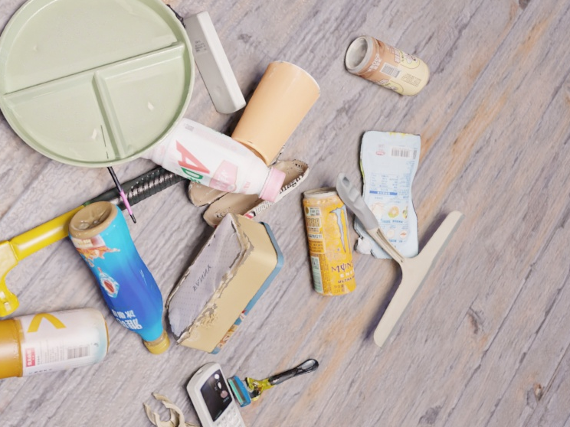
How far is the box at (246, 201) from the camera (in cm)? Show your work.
Edge pixels: (191, 202), (309, 171)
Actual size parallel to the image plane ≈ 15.9 cm
Size in pixels = √((309 − 191)² + (202 − 171)²) = 122 px
Focal length ≈ 700 px
Depth = focal length × actual size ÷ size in pixels = 700 × 15.9 ÷ 122 = 91.2 cm
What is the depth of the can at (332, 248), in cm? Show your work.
Edge pixels: (321, 187), (336, 295)
Actual size parallel to the image plane ≈ 15.3 cm
Size in pixels = √((336 − 321)² + (295 − 187)²) = 109 px
Depth = focal length × actual size ÷ size in pixels = 700 × 15.3 ÷ 109 = 98.3 cm
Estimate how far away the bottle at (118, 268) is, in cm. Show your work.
Edge pixels: (86, 205), (165, 351)
Actual size parallel to the image plane ≈ 19.8 cm
Size in pixels = √((165 − 86)² + (351 − 205)²) = 166 px
Depth = focal length × actual size ÷ size in pixels = 700 × 19.8 ÷ 166 = 83.5 cm
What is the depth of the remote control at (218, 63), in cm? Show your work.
Edge pixels: (191, 14), (233, 113)
Actual size parallel to the image plane ≈ 13.9 cm
Size in pixels = √((233 − 191)² + (113 − 14)²) = 108 px
Depth = focal length × actual size ÷ size in pixels = 700 × 13.9 ÷ 108 = 90.1 cm
